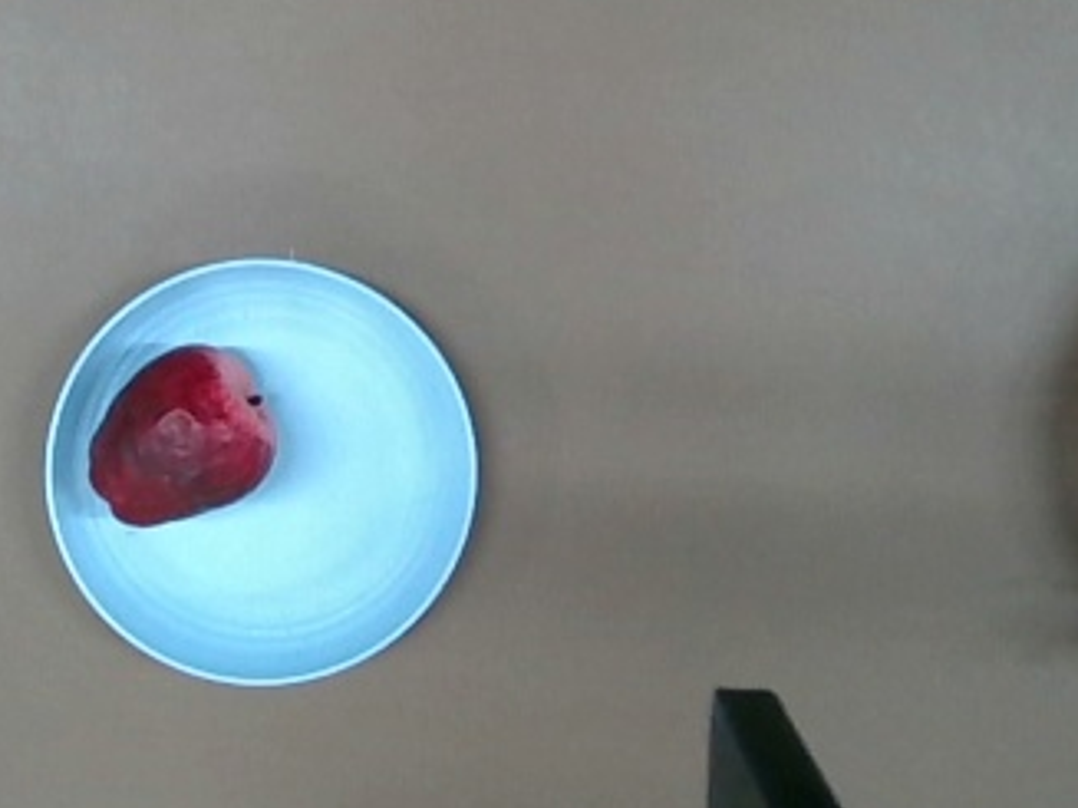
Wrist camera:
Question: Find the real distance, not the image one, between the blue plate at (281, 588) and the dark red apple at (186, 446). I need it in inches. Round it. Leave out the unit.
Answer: 4

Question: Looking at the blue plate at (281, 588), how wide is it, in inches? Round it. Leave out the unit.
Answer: 8

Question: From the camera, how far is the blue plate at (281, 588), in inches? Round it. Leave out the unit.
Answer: 24

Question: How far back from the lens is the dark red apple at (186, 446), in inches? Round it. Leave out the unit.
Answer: 21

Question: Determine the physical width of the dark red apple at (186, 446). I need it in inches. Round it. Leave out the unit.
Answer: 3

